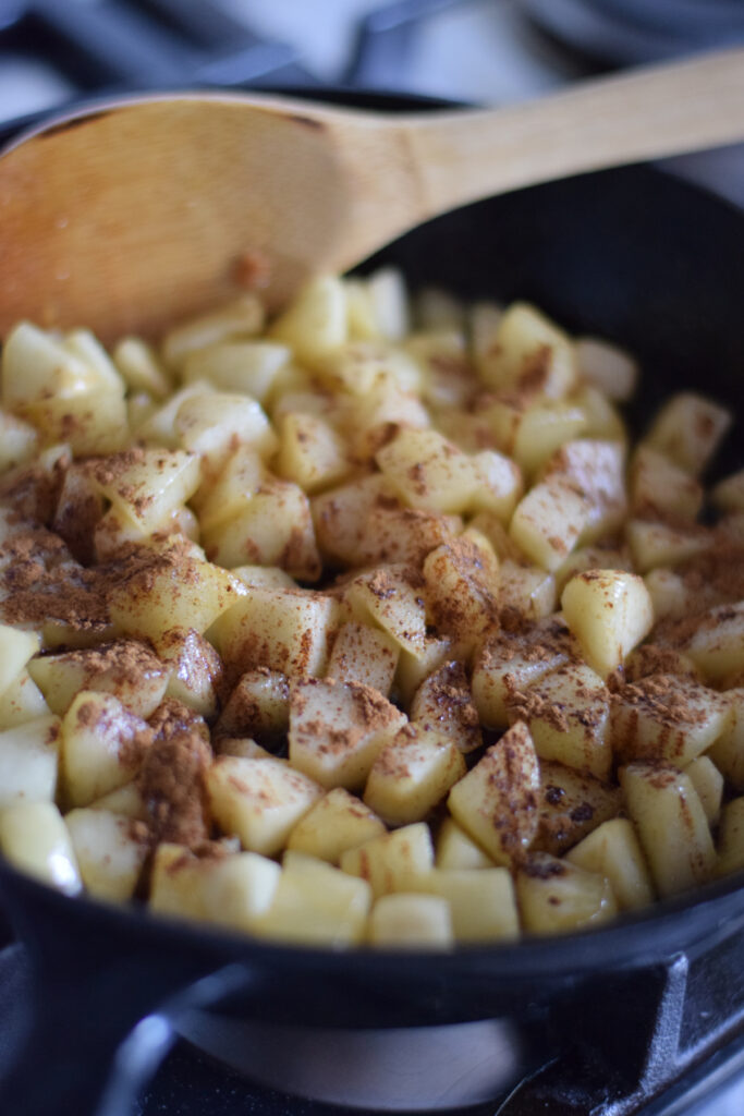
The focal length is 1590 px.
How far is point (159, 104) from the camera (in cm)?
31.1
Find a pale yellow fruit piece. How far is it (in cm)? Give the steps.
Pixel: (501, 797)
Endpoints: (491, 856), (513, 726)
Apparent size = √((513 - 491)² + (856 - 726)²) = 132 px
Real size ≈ 2.0 cm
Depth = focal length · real size / apparent size = 1590 · 2.0 / 132 = 24.1 cm
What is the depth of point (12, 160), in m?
0.297
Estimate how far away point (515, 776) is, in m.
0.240
